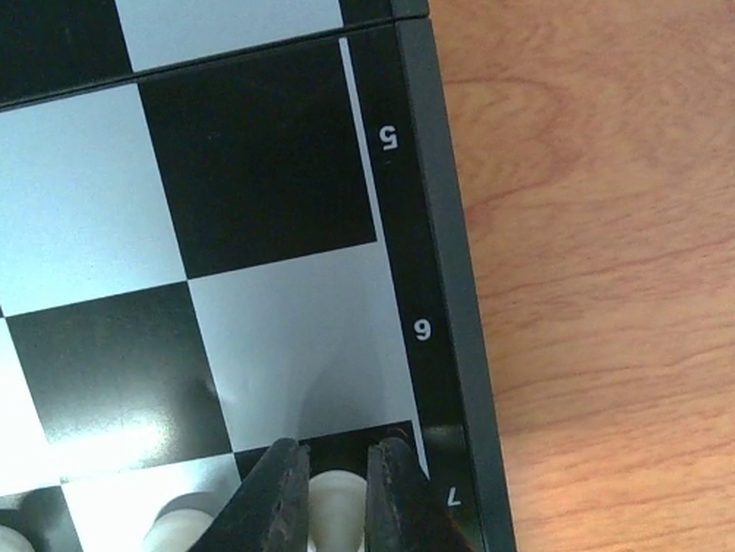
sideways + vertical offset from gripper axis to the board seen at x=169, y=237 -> left by 2.8 centimeters and up by 3.6 centimeters
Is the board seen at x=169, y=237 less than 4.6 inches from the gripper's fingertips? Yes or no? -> yes
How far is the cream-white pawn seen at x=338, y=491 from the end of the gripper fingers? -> ~0.3 centimeters
